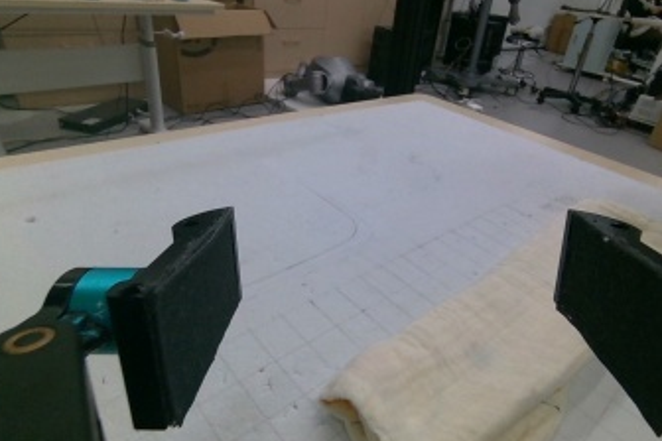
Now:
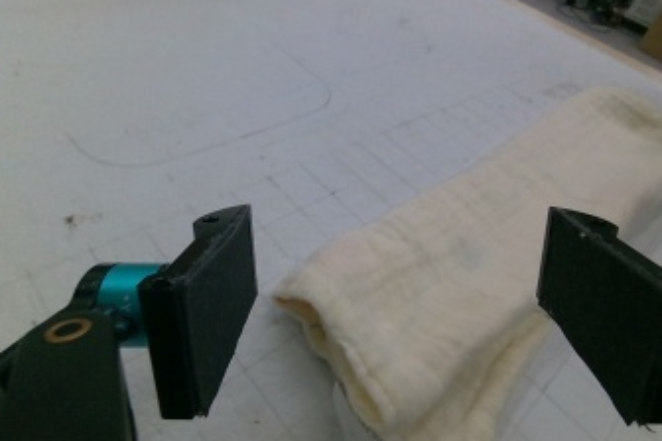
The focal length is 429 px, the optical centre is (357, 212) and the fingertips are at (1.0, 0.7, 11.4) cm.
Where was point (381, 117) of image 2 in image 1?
[400, 242]
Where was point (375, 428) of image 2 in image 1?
out of view
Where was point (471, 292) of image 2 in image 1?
[484, 387]
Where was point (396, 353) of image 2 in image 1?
out of view
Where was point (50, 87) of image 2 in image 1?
[139, 240]
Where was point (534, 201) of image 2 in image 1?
[535, 306]
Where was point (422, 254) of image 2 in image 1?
[440, 358]
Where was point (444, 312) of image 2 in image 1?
[461, 405]
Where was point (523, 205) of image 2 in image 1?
[525, 310]
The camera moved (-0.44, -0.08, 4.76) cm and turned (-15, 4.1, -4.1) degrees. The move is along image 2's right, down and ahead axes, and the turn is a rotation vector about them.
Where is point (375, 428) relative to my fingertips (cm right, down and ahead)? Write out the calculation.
Same point in image 1: out of view, so can't triangulate
Depth ≈ 12.0 cm
Right of the camera = (x - centre x) * depth / focal length = (375 - 357) * 12.0 / 429 = 0.5 cm
Down from the camera = (y - centre y) * depth / focal length = (428 - 212) * 12.0 / 429 = 6.0 cm
From the fingertips = (right, down, depth) - fingertips = (0.5, 6.0, 12.0) - (1.0, 0.7, 11.4) = (-0.5, 5.3, 0.6) cm
Would the fingertips close on that exact spot? no
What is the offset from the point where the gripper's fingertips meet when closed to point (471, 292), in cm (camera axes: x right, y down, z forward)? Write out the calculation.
Same point in image 1: (484, 387)
Lens distortion: small
With the camera's turn undone = (484, 387) rotated by (15, -4.1, 4.1) degrees = (436, 271)
Shift in x = 436 - 471 = -35 px
Pixels from centre = 436 - 357 = 79 px
Depth = (focal length * move right - pixels from centre * move ahead) / shift = (429 * (-0.44) - 79 * 4.76) / (-35) = (-188.76 - 376.04) / (-35) = -564.8 / (-35) = 16.1 cm
Right of the camera = (x - centre x) * depth / focal length = (471 - 357) * 16.1 / 429 = 4.3 cm
Down from the camera = (y - centre y) * depth / focal length = (292 - 212) * 16.1 / 429 = 3.0 cm
From the fingertips = (right, down, depth) - fingertips = (4.3, 3.0, 16.1) - (1.0, 0.7, 11.4) = (3.3, 2.3, 4.7) cm
Would the fingertips close on that exact spot? no
